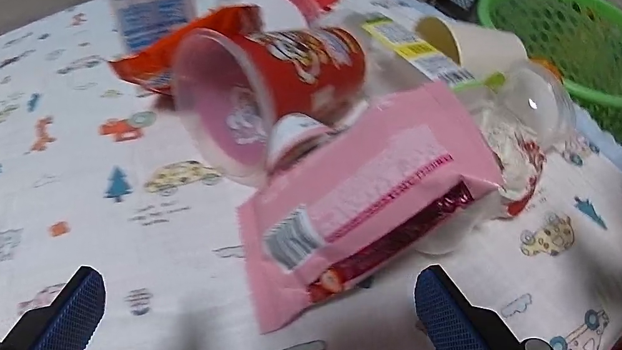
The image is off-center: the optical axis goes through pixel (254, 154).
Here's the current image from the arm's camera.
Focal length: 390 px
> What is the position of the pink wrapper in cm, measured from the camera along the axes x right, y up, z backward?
(5.7, 0.1, -12.9)
